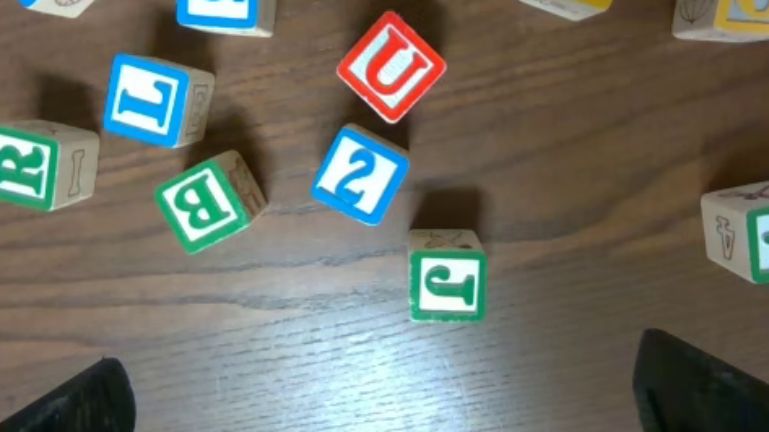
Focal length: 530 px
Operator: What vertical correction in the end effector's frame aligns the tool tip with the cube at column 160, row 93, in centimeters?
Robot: 2.4 cm up
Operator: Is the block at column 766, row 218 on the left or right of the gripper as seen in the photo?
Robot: Right
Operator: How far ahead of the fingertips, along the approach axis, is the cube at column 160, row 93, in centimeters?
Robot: Around 12.6 cm
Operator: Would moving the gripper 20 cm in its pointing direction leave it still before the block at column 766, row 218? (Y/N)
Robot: N
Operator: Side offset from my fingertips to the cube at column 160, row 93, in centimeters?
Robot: 7.9 cm left
